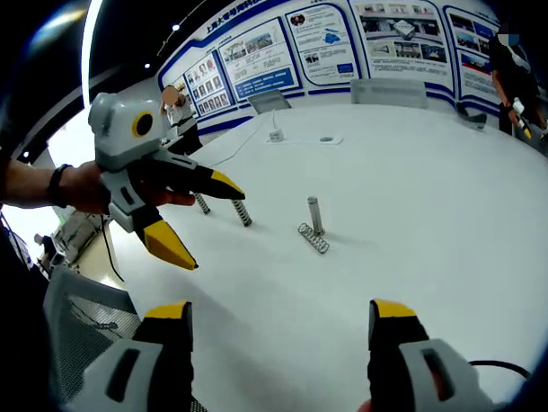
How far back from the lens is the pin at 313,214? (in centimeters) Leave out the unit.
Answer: 22.7
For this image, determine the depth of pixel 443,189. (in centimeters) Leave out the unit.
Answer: 23.0
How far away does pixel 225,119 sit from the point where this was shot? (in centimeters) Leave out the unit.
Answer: 311.6
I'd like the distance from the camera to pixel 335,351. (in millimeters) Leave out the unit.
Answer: 127
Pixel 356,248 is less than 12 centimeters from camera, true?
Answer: No
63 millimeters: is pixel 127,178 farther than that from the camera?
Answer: Yes
